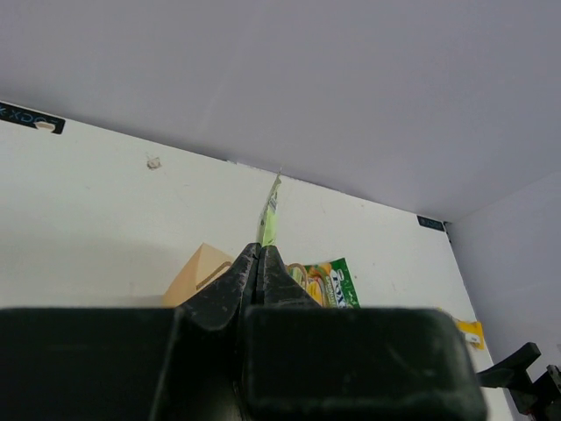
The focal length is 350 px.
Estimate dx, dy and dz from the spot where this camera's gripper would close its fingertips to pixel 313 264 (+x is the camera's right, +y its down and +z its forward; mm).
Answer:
(86, 86, 549)

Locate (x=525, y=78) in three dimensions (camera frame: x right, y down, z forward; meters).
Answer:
(0.433, -0.233, 0.586)

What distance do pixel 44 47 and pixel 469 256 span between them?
108.4cm

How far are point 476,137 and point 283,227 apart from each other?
445 mm

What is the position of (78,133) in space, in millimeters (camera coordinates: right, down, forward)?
(-337, -138, 588)

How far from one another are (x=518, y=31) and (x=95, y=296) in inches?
28.78

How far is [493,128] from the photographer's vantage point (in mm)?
691

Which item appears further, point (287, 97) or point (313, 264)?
point (313, 264)

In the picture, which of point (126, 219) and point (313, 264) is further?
point (313, 264)

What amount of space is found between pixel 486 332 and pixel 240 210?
29.07 inches

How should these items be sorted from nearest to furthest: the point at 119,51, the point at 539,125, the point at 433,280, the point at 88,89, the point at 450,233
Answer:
the point at 119,51 < the point at 88,89 < the point at 539,125 < the point at 433,280 < the point at 450,233

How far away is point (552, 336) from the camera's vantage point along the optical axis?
780 millimetres

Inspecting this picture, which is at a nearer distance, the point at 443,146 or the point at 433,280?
the point at 443,146

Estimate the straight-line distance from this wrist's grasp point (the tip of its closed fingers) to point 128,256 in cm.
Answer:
44.2

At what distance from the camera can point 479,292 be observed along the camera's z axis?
93.7 cm

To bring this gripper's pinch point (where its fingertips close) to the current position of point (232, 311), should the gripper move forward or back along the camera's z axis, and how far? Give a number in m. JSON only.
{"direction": "back", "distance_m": 0.073}

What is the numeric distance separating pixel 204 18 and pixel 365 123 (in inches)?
13.61

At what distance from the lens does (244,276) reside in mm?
103

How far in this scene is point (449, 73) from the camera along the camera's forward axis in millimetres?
568

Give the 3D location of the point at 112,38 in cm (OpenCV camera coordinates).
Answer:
(-22.6, -24.7, 47.8)

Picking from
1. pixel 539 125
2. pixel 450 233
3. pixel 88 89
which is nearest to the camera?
pixel 88 89

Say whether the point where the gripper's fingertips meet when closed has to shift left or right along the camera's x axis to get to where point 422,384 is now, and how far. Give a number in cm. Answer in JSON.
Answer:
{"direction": "right", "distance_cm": 1.8}

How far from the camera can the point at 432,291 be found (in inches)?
33.16

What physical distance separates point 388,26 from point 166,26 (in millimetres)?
315

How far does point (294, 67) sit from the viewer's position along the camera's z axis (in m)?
0.544

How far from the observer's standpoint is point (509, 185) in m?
0.884

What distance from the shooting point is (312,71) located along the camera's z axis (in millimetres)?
553
